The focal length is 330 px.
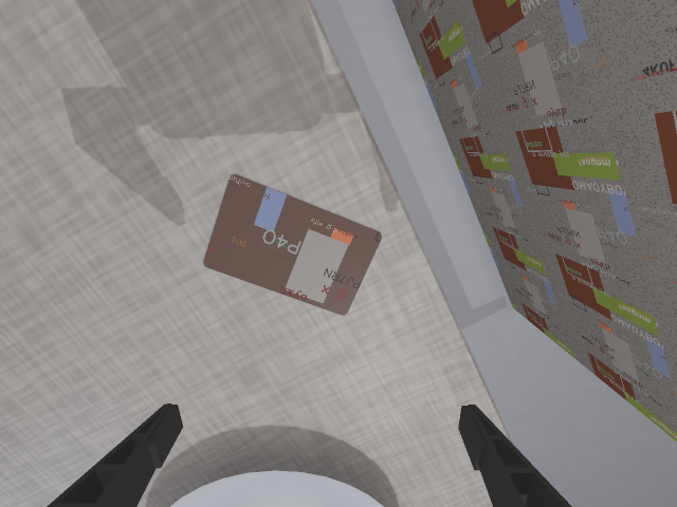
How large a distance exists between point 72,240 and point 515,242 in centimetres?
95.1

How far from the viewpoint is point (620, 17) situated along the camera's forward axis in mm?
355

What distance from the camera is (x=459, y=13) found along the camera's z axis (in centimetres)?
63.0

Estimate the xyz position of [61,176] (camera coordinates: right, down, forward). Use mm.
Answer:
(-139, -39, 164)

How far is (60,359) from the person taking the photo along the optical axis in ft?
0.635

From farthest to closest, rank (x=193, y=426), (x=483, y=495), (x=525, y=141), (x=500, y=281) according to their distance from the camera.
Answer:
1. (x=500, y=281)
2. (x=525, y=141)
3. (x=483, y=495)
4. (x=193, y=426)

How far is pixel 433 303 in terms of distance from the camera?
192 millimetres

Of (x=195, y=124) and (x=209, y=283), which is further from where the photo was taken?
(x=209, y=283)

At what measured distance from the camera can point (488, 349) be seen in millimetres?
1229

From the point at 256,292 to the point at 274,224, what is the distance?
0.041 m

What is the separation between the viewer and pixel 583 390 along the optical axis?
1300 mm

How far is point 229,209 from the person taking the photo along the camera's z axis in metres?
0.171

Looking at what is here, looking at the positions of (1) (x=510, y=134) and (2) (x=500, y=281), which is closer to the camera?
(1) (x=510, y=134)

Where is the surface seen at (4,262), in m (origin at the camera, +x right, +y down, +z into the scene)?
(-0.180, 0.005, 0.176)

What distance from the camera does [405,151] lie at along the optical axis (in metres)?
1.012

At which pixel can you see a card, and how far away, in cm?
(290,246), 17.8 cm

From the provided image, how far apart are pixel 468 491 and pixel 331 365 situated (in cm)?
14.7

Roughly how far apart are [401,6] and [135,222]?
3.204ft
